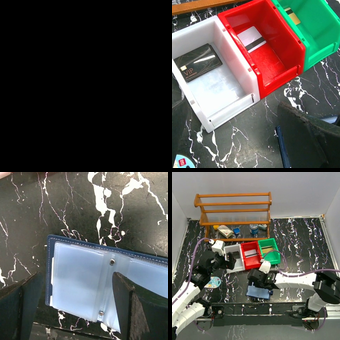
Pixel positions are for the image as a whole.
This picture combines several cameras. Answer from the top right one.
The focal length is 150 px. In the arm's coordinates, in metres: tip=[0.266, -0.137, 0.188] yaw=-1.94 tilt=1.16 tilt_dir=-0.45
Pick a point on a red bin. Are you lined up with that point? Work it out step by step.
Red bin: at (284, 56)
Going straight down, the gripper lands at: (219, 114)
Error right in the picture ~ 0.147 m
Error up in the picture ~ 0.136 m
Picture right, in the arm's axes = (cos(yaw), sin(yaw)) = (cos(-1.94), sin(-1.94)) = (-0.361, -0.933)
Picture up, in the arm's axes = (-sin(yaw), cos(yaw)) = (0.933, -0.361)
Move = error right * picture right + error up * picture up = 0.147 * (-0.361, -0.933) + 0.136 * (0.933, -0.361) = (0.074, -0.186) m
New position = tip + move = (0.266, -0.137) + (0.074, -0.186) = (0.340, -0.323) m
Distance to move = sqrt(0.074**2 + (-0.186)**2) = 0.200 m
Lined up (within 0.02 m)? 0.200 >= 0.02, so no
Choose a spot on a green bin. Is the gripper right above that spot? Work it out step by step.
Green bin: at (325, 31)
Going straight down, the gripper lands at: (219, 114)
Error right in the picture ~ 0.250 m
Error up in the picture ~ 0.200 m
Picture right, in the arm's axes = (cos(yaw), sin(yaw)) = (cos(-1.94), sin(-1.94)) = (-0.361, -0.933)
Picture up, in the arm's axes = (-sin(yaw), cos(yaw)) = (0.933, -0.361)
Move = error right * picture right + error up * picture up = 0.250 * (-0.361, -0.933) + 0.200 * (0.933, -0.361) = (0.096, -0.305) m
New position = tip + move = (0.266, -0.137) + (0.096, -0.305) = (0.362, -0.442) m
Distance to move = sqrt(0.096**2 + (-0.305)**2) = 0.320 m
Lined up (within 0.02 m)? 0.320 >= 0.02, so no
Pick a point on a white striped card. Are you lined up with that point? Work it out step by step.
White striped card: at (252, 37)
Going straight down, the gripper lands at: (219, 114)
Error right in the picture ~ 0.078 m
Error up in the picture ~ 0.188 m
Picture right, in the arm's axes = (cos(yaw), sin(yaw)) = (cos(-1.94), sin(-1.94)) = (-0.361, -0.933)
Picture up, in the arm's axes = (-sin(yaw), cos(yaw)) = (0.933, -0.361)
Move = error right * picture right + error up * picture up = 0.078 * (-0.361, -0.933) + 0.188 * (0.933, -0.361) = (0.147, -0.141) m
New position = tip + move = (0.266, -0.137) + (0.147, -0.141) = (0.413, -0.278) m
Distance to move = sqrt(0.147**2 + (-0.141)**2) = 0.204 m
Lined up (within 0.02 m)? 0.204 >= 0.02, so no
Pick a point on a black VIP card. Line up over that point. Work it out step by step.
Black VIP card: at (197, 62)
Going straight down, the gripper lands at: (219, 114)
Error right in the picture ~ -0.047 m
Error up in the picture ~ 0.113 m
Picture right, in the arm's axes = (cos(yaw), sin(yaw)) = (cos(-1.94), sin(-1.94)) = (-0.361, -0.933)
Picture up, in the arm's axes = (-sin(yaw), cos(yaw)) = (0.933, -0.361)
Move = error right * picture right + error up * picture up = -0.047 * (-0.361, -0.933) + 0.113 * (0.933, -0.361) = (0.122, 0.003) m
New position = tip + move = (0.266, -0.137) + (0.122, 0.003) = (0.388, -0.134) m
Distance to move = sqrt(0.122**2 + 0.003**2) = 0.122 m
Lined up already (within 0.02 m)? 0.122 >= 0.02, so no
